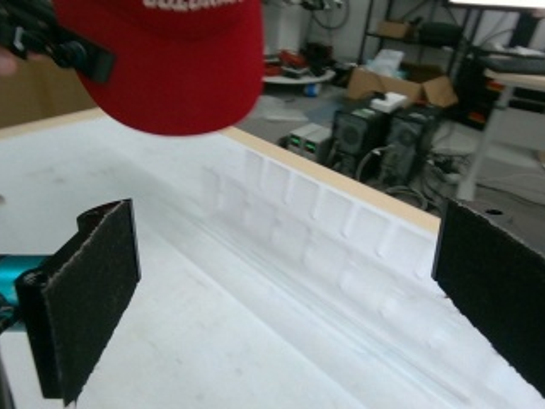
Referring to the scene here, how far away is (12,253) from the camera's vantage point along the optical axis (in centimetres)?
35.0

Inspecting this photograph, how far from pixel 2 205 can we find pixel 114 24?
11.45 inches

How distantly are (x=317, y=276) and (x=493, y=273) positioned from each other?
24.6 centimetres

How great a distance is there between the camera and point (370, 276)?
284 millimetres

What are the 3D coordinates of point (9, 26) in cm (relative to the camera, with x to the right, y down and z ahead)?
(-16.4, -11.1, 21.7)

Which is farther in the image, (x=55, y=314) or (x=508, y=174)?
(x=508, y=174)

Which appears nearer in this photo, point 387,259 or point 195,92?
point 195,92

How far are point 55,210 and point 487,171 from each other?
218.2 centimetres

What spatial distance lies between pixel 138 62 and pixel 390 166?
1.697 metres

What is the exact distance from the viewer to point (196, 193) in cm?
46.1

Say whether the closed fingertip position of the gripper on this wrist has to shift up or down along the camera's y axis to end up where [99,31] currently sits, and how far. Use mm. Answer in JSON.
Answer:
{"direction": "up", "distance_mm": 123}

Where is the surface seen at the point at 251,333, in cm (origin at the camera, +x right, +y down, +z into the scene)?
(-1.8, 10.4, 29.7)

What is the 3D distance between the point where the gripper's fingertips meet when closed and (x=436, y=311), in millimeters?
195

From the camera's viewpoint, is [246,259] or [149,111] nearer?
[149,111]

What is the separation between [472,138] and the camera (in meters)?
2.436

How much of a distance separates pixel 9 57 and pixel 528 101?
7.897 ft

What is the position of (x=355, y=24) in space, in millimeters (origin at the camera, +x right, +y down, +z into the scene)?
(718, -1575, 3284)

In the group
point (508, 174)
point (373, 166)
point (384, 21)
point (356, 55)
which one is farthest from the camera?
point (356, 55)

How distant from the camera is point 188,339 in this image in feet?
0.938

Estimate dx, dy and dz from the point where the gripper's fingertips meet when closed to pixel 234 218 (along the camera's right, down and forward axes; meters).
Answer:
(-0.041, 0.009, 0.270)

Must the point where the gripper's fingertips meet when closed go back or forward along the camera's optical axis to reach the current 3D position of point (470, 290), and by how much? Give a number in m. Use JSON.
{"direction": "back", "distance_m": 0.022}

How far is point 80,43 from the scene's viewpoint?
242mm

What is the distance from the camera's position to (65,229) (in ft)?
1.250

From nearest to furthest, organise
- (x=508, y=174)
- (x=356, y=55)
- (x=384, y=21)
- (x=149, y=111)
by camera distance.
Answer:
(x=149, y=111)
(x=508, y=174)
(x=384, y=21)
(x=356, y=55)

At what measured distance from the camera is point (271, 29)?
3187 mm

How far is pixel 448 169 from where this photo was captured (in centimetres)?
200.2

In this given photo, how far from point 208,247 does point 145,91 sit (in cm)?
17.3
